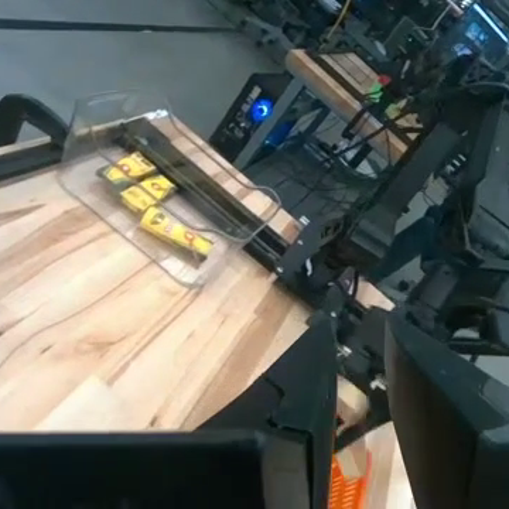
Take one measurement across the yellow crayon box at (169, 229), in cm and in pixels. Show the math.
True size ≈ 9.7 cm
Endpoints: (144, 214), (207, 254)
Apparent size = √((207 − 144)² + (254 − 214)²) = 75 px
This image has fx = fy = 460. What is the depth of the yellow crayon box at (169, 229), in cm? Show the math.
Depth = focal length × true size / apparent size = 460 × 9.7 / 75 = 59.5 cm
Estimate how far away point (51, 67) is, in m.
2.281
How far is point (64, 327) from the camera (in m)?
0.444
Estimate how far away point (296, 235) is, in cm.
84.0
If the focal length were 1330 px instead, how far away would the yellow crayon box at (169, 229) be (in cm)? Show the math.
Depth = focal length × true size / apparent size = 1330 × 9.7 / 75 = 172.0 cm
